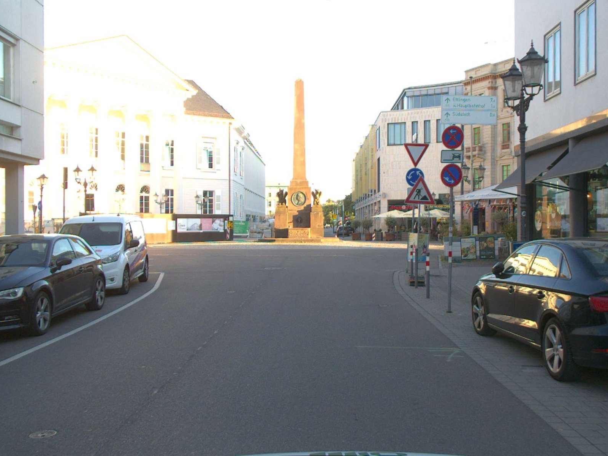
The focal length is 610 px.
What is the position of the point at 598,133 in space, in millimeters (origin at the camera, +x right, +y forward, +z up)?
(7984, 16331, 2442)

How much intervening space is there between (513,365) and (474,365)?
43cm

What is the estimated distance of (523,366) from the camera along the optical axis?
682cm

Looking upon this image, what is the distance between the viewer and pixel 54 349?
802cm

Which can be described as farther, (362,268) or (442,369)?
(362,268)

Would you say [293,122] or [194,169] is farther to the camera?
[194,169]

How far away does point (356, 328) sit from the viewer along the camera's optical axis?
30.5ft

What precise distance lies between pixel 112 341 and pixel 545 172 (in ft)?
45.0

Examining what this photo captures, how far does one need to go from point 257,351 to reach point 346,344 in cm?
122

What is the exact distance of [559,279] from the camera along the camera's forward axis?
6.47 meters

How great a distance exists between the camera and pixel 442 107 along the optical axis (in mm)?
68015

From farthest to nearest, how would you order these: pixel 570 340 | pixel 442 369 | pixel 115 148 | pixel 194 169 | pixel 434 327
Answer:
pixel 194 169 > pixel 115 148 > pixel 434 327 > pixel 442 369 > pixel 570 340

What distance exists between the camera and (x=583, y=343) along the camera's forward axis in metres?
5.79

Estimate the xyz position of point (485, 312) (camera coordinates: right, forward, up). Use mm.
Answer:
(2633, 8808, -1167)

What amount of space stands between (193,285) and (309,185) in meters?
30.5

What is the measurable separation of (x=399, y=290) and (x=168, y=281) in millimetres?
6729

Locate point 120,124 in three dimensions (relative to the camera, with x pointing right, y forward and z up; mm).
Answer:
(-18482, 62500, 10000)

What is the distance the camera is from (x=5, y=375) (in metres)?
6.62

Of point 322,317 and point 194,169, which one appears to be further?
point 194,169

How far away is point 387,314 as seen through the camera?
1089 cm

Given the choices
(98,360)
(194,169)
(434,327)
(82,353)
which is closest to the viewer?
(98,360)

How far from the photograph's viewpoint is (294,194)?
4551 centimetres

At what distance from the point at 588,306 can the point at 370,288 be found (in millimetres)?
9388
